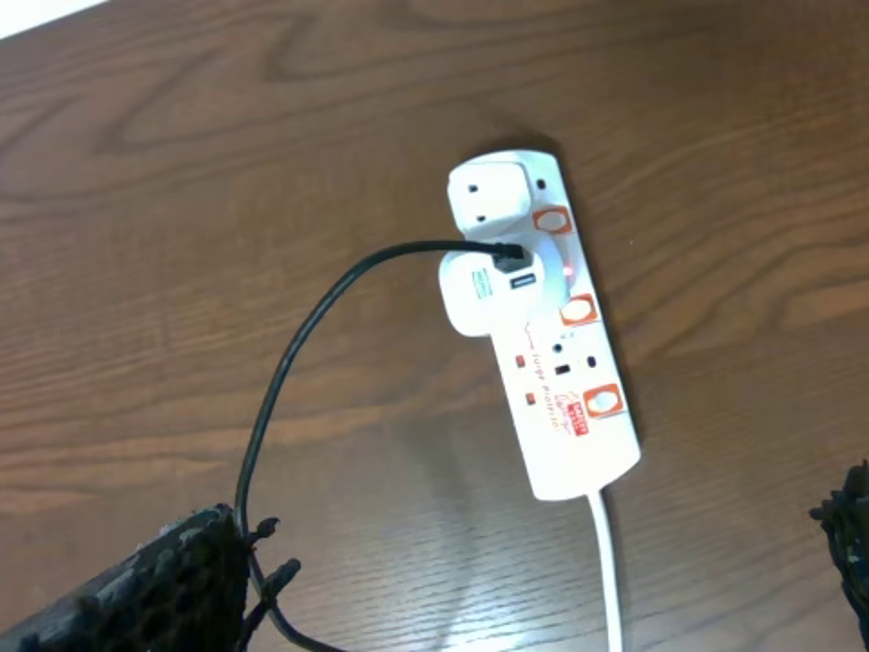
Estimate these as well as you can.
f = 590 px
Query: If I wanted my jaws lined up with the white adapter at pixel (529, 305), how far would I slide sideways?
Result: Right 0.005 metres
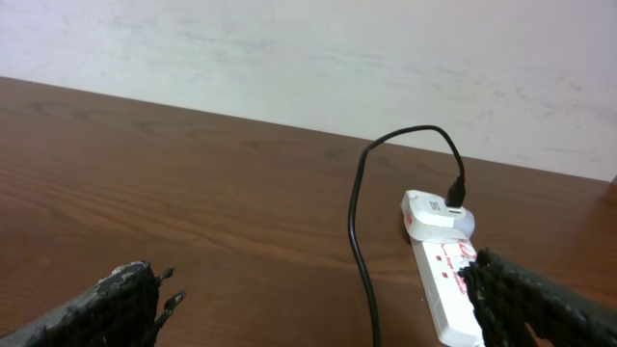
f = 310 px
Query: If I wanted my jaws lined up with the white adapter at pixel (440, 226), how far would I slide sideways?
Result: Right 0.142 metres
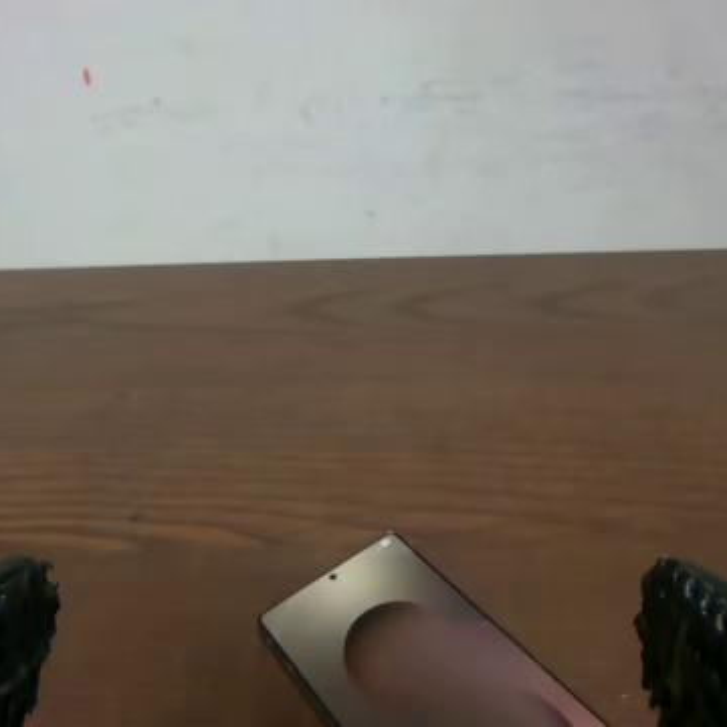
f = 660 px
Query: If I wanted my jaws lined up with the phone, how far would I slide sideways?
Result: Right 0.019 metres
